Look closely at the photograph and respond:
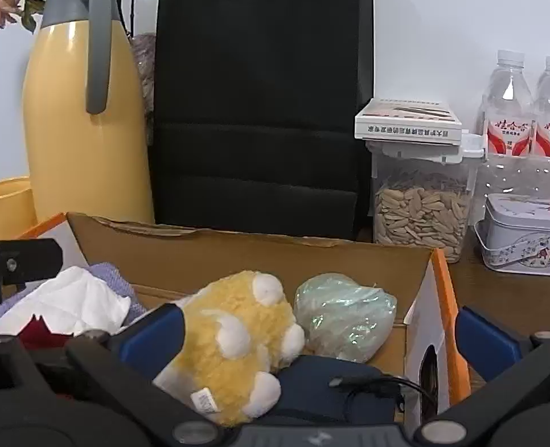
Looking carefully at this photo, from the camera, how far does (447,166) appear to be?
38.1cm

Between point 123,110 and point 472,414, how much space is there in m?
0.412

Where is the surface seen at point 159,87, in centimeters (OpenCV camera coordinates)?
(-14.5, -16.4, 48.8)

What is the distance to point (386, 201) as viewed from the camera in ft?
1.380

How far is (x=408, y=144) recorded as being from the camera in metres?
0.375

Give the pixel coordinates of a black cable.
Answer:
(377, 386)

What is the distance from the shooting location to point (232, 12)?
1.410 ft

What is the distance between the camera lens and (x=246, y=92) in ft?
1.482

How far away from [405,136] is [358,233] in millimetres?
139

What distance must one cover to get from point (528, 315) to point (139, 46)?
52.7 centimetres

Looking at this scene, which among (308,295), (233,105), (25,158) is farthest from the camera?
(25,158)

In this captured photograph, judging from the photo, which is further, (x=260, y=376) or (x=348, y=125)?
(x=348, y=125)

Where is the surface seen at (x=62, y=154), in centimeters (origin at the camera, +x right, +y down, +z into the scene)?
(-21.3, -6.6, 37.9)

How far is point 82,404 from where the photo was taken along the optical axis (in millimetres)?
61

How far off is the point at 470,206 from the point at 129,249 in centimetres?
32.6

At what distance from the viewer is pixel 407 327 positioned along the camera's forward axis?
0.303 metres

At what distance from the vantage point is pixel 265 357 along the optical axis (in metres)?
0.190
